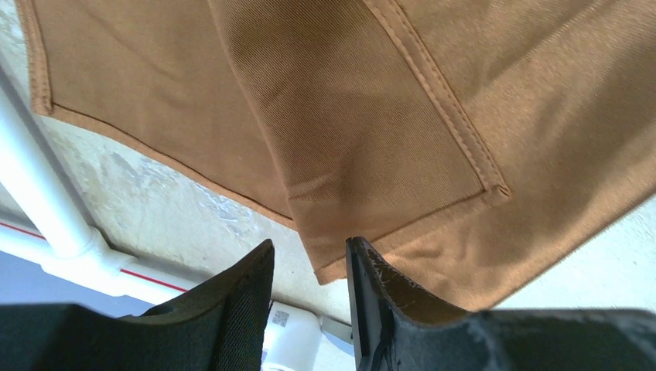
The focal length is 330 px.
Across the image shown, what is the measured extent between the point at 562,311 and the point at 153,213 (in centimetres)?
24.4

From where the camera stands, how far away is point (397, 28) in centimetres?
10.9

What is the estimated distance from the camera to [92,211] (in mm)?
251

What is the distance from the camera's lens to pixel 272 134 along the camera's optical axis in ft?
0.472

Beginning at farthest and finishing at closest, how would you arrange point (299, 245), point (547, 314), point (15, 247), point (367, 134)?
point (15, 247)
point (299, 245)
point (367, 134)
point (547, 314)

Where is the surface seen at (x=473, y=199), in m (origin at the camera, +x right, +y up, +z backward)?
(0.060, -0.004, -0.142)

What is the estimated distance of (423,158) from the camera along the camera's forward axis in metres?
0.138

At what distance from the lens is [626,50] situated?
0.312 feet

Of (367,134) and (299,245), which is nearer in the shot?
(367,134)

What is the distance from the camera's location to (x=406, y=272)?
7.39 inches

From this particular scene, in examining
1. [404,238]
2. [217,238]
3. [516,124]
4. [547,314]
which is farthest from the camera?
[217,238]

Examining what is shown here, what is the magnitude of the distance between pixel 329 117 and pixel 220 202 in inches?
3.86

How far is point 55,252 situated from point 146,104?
16.8 cm

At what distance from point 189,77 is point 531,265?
7.02 inches

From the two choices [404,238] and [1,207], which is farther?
[1,207]

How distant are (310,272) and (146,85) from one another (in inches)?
5.62

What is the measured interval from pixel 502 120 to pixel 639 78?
3.8 cm

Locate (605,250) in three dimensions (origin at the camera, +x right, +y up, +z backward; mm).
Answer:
(118, -27, -142)

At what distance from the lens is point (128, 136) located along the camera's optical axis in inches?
7.15

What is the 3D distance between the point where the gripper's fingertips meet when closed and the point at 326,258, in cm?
2.8

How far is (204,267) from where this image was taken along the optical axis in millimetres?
258

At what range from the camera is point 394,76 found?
12.0 centimetres

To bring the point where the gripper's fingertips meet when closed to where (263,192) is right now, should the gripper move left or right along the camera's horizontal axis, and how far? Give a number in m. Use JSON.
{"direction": "left", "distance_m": 0.030}

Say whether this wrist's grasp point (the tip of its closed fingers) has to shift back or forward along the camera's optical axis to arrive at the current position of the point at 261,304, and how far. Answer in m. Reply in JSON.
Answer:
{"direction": "back", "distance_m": 0.030}

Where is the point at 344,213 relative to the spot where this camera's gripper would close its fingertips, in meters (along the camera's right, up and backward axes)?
(0.013, 0.013, -0.016)

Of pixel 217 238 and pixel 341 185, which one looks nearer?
pixel 341 185

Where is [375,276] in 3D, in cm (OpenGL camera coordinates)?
(1.3, -2.6, -9.8)
